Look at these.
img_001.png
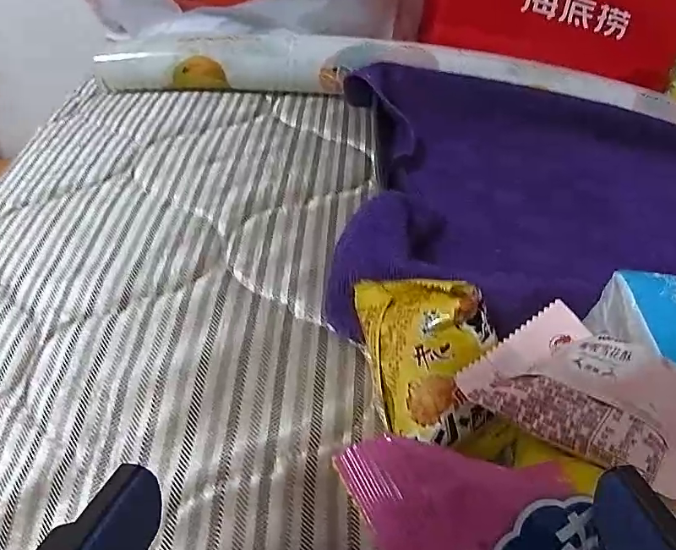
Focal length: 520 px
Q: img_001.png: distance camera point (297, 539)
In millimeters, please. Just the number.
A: 157
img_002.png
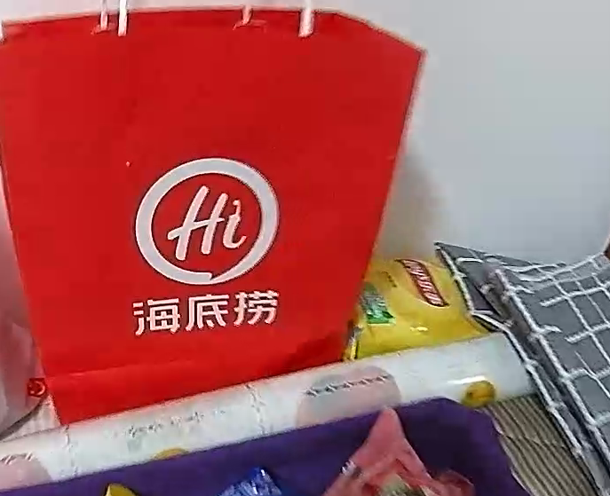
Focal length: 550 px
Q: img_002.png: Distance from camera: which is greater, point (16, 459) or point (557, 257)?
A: point (557, 257)
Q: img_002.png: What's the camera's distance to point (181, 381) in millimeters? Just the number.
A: 369
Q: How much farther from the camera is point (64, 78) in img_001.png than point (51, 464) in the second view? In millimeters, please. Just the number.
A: 252
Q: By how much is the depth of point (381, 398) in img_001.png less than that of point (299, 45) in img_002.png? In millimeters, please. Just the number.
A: 82
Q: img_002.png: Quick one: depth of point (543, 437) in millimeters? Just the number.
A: 414
